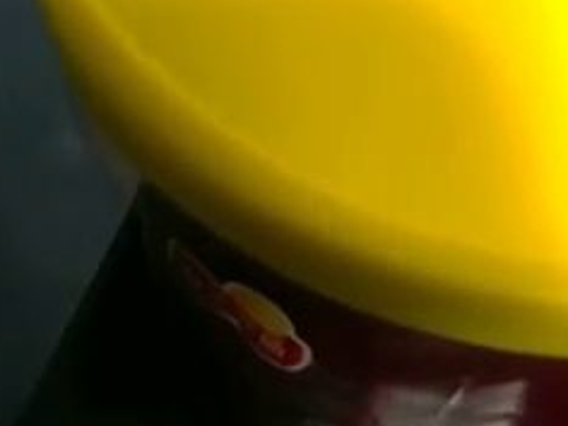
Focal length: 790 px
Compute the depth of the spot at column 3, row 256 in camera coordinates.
24.9 centimetres.
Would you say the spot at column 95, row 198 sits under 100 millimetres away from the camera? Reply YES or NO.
NO.
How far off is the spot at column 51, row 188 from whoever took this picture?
26.1 centimetres.
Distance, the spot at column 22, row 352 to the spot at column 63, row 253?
3.3 centimetres.
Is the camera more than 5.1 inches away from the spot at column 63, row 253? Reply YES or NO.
YES.
